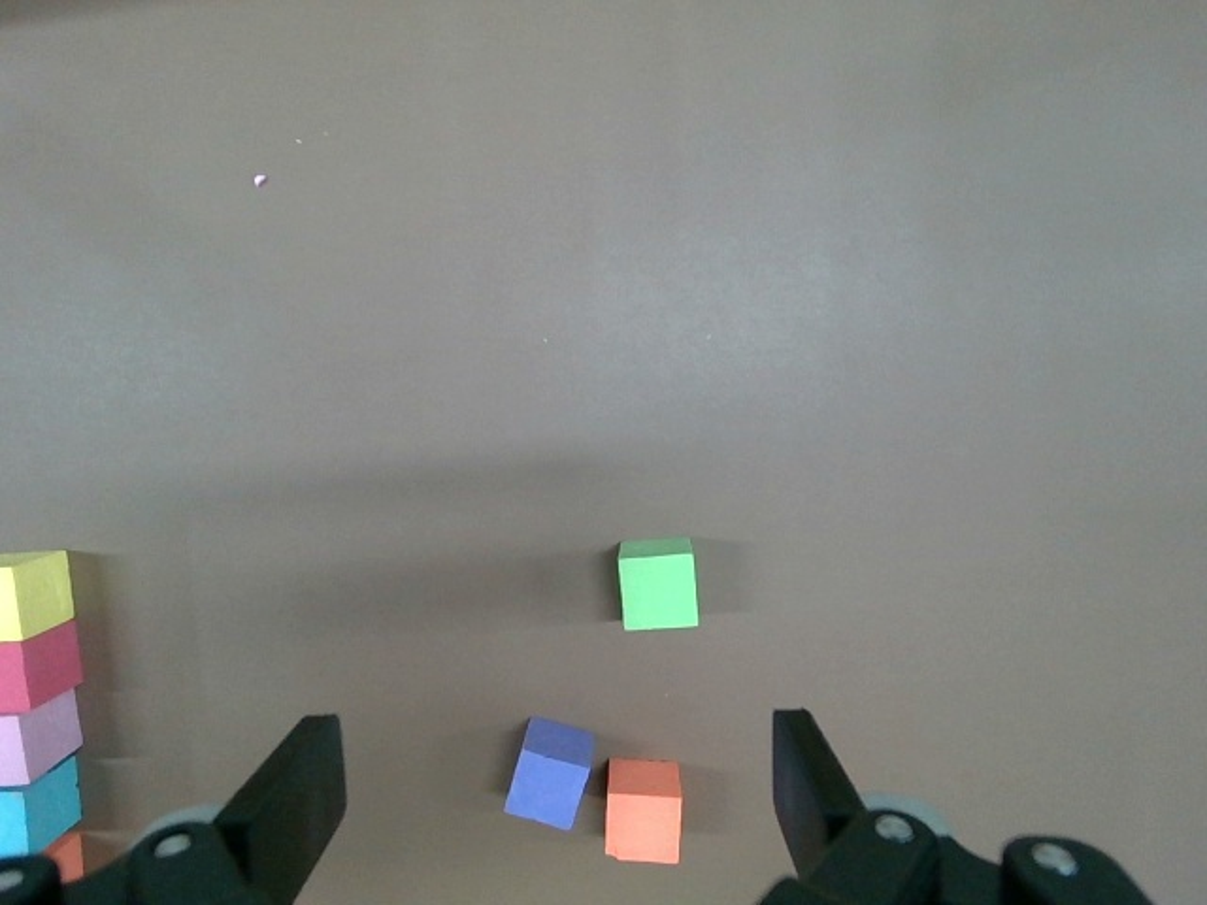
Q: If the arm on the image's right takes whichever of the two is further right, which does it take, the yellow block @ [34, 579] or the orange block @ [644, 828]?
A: the orange block
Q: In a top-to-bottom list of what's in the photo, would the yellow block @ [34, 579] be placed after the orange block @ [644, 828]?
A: no
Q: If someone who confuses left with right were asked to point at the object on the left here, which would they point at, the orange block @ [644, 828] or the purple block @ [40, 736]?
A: the orange block
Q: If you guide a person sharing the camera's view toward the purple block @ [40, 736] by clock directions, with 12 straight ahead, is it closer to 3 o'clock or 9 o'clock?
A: 9 o'clock
